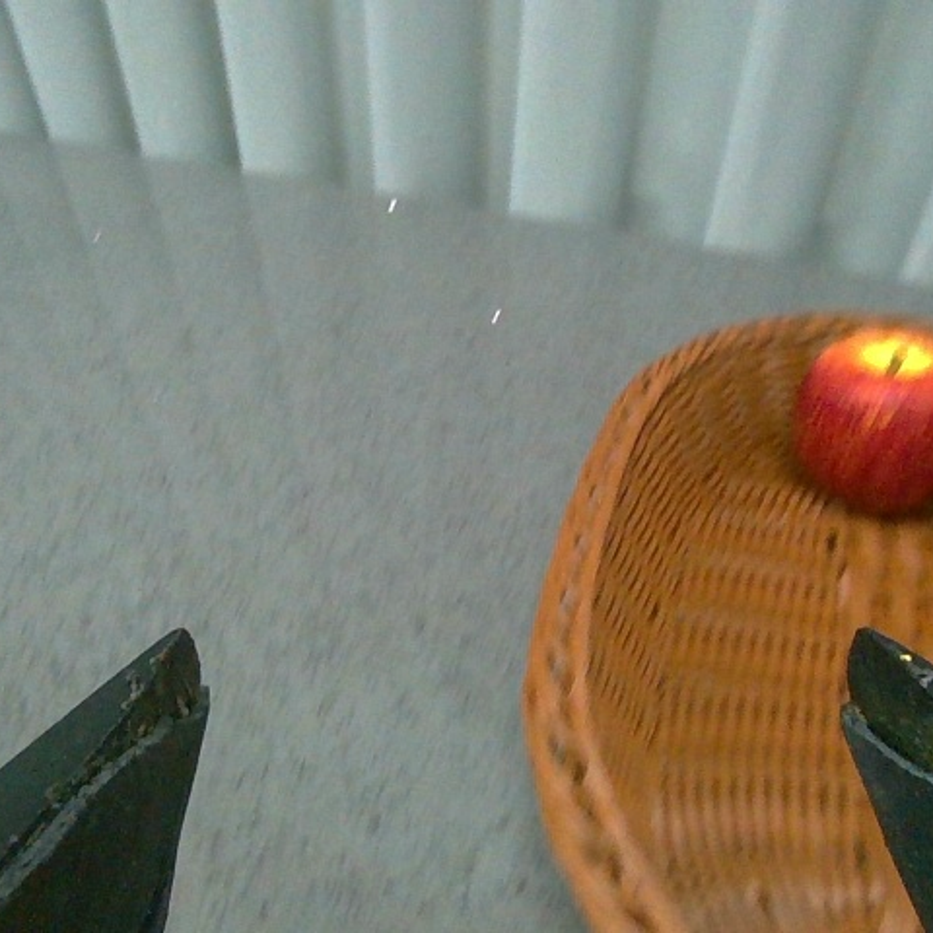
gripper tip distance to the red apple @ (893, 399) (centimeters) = 25.5
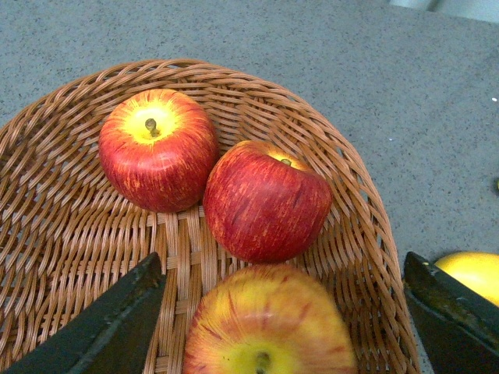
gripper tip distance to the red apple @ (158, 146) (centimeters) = 9.8
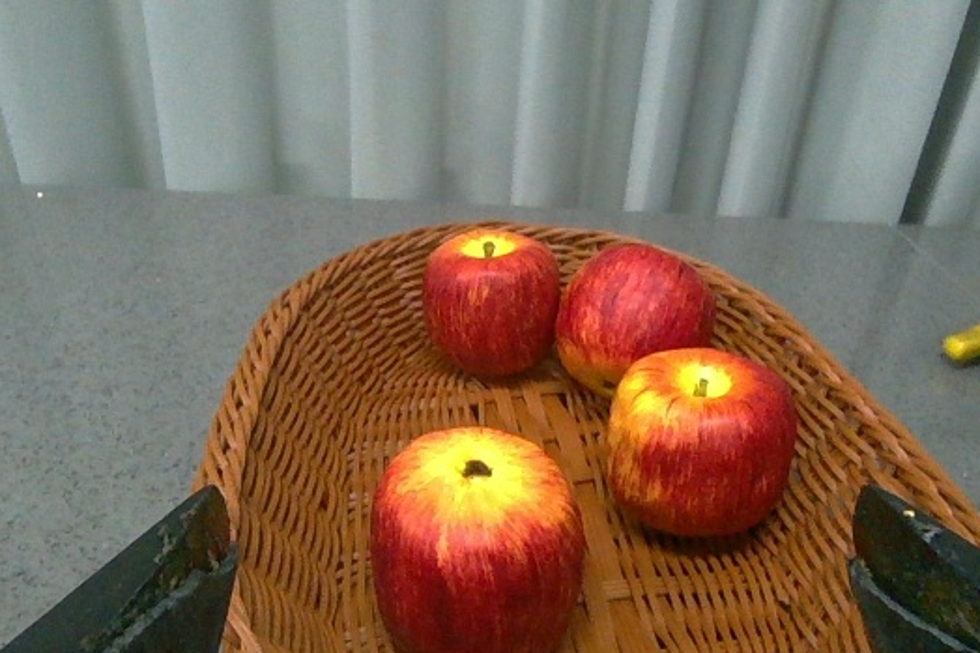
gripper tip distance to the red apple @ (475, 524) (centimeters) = 11.3
